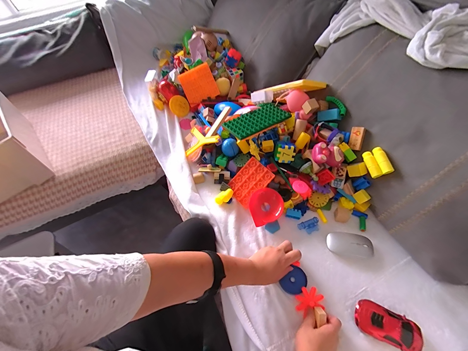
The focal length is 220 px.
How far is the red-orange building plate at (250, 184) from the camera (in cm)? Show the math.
Edge pixels: (264, 166), (235, 198)
True size ≈ 12.8 cm
Size in pixels = √((264 - 235)² + (198 - 166)²) = 43 px
Distance from the camera = focal length × true size / size in pixels = 220 × 12.8 / 43 = 65.5 cm
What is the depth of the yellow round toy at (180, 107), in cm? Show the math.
Edge pixels: (179, 95), (179, 118)
True size ≈ 9.1 cm
Size in pixels = 118 - 95 = 23 px
Distance from the camera = focal length × true size / size in pixels = 220 × 9.1 / 23 = 87.0 cm
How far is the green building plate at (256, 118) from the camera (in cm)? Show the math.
Edge pixels: (229, 132), (282, 109)
True size ≈ 17.2 cm
Size in pixels = √((282 - 229)² + (132 - 109)²) = 58 px
Distance from the camera = focal length × true size / size in pixels = 220 × 17.2 / 58 = 65.2 cm
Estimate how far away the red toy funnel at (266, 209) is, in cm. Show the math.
Edge pixels: (259, 189), (272, 222)
True size ≈ 9.7 cm
Size in pixels = √((272 - 259)² + (222 - 189)²) = 35 px
Distance from the camera = focal length × true size / size in pixels = 220 × 9.7 / 35 = 61.0 cm
